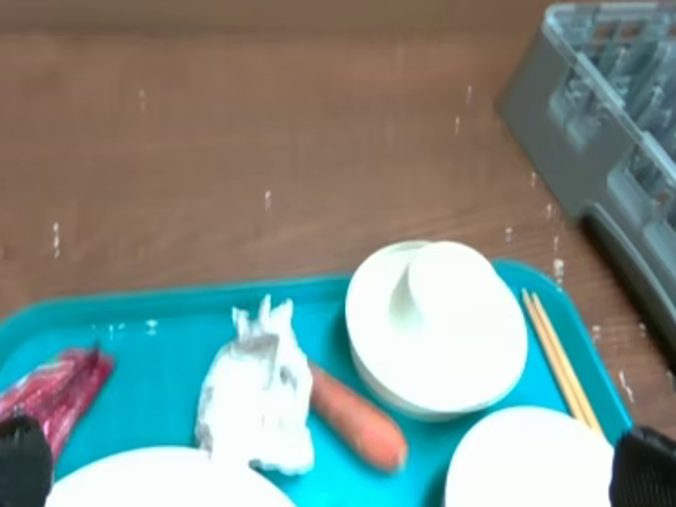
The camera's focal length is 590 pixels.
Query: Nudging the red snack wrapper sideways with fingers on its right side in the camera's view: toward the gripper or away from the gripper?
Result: away from the gripper
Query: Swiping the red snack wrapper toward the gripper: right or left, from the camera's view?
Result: right
